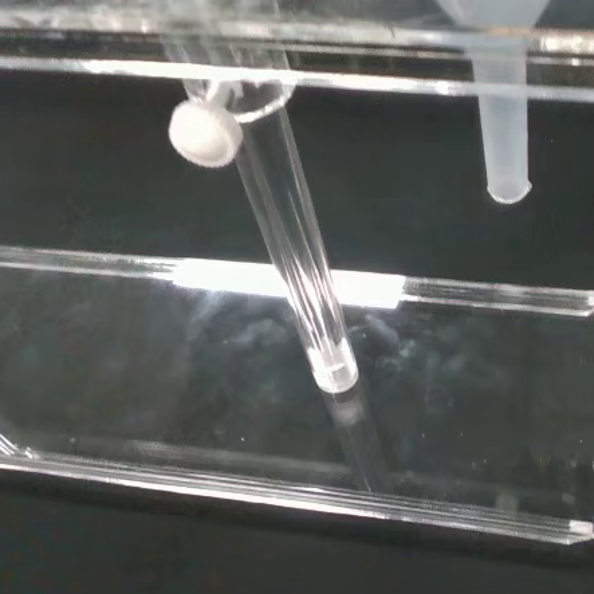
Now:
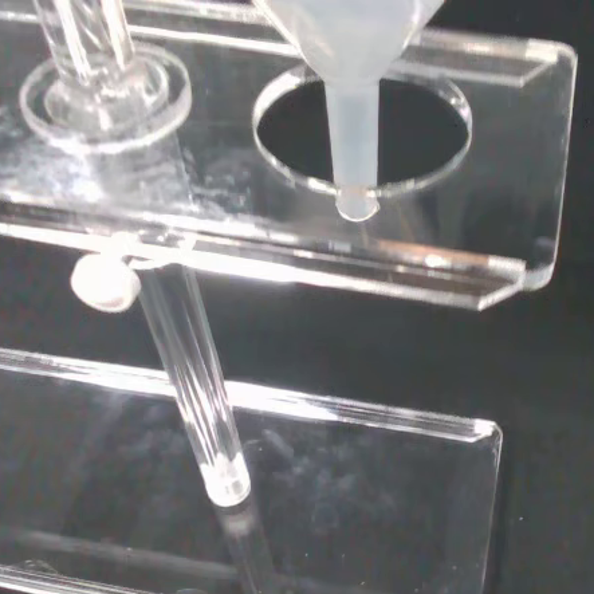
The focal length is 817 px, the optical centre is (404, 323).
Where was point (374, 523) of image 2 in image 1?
[489, 402]
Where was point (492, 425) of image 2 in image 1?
out of view
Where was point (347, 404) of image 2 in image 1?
[450, 285]
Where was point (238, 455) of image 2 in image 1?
[343, 340]
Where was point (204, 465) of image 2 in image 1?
[311, 350]
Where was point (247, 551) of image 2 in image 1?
[358, 437]
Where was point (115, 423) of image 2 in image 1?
[215, 317]
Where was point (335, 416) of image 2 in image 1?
[439, 298]
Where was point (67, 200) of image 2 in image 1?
[164, 19]
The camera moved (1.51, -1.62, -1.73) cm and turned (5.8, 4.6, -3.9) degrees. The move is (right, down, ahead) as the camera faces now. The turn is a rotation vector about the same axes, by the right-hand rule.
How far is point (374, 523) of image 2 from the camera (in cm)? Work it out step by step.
Same point in image 1: (489, 402)
Lens distortion: small
With the camera's turn undone = (489, 402) rotated by (-5.8, -4.6, 3.9) degrees = (415, 489)
Shift in x = 415 - 374 = 41 px
Pixels from centre = 415 - 404 = 11 px
Depth = (focal length * move right - pixels from centre * move ahead) / shift = (817 * 1.51 - 11 * (-1.73)) / 41 = (1233.67 - (-19.03)) / 41 = 1252.7 / 41 = 30.6 cm
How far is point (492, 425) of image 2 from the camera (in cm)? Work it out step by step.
Same point in image 1: out of view, so can't triangulate
Estimated depth ≈ 33.4 cm
